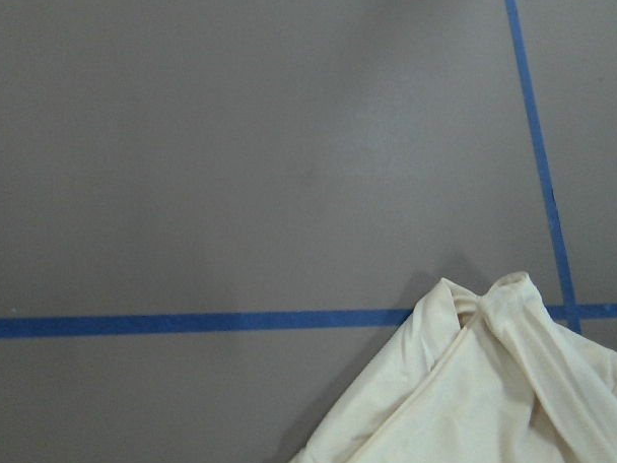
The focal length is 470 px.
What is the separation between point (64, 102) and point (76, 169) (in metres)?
0.04

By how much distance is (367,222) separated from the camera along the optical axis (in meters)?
0.29

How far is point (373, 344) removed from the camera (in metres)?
0.27

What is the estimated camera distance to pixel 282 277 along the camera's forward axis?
267mm

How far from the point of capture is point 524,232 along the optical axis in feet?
1.04

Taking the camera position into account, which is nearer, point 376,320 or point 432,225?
point 376,320

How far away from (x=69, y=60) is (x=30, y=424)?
0.20m

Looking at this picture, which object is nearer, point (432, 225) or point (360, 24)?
point (432, 225)

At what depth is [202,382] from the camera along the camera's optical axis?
24.3cm

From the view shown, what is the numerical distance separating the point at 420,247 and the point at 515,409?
10.8cm

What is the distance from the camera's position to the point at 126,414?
230mm

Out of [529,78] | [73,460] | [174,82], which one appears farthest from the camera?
[529,78]

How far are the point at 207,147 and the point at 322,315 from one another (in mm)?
118

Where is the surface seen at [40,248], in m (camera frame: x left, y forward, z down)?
(0.136, 0.240, 0.009)

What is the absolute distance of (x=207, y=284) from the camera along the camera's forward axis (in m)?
0.26

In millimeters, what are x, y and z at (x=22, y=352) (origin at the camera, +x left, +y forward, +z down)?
(137, 226, 58)

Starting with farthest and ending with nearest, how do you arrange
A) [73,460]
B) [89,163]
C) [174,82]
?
[174,82], [89,163], [73,460]

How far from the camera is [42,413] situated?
0.727 feet

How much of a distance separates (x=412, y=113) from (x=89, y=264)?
22.1cm

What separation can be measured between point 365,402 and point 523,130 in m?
0.22

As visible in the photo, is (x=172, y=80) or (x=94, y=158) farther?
(x=172, y=80)

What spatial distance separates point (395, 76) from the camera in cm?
32.5

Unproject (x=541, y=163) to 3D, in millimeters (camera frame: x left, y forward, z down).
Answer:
(-166, 335, -48)
